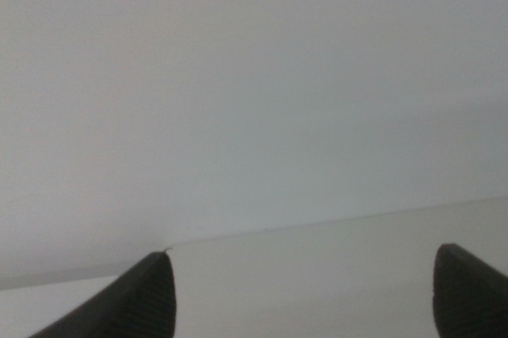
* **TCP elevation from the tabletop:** 329 mm
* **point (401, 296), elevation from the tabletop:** 0 mm
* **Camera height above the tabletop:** 410 mm
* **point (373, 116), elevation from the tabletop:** 175 mm
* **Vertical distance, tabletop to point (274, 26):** 325 mm
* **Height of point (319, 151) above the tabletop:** 129 mm
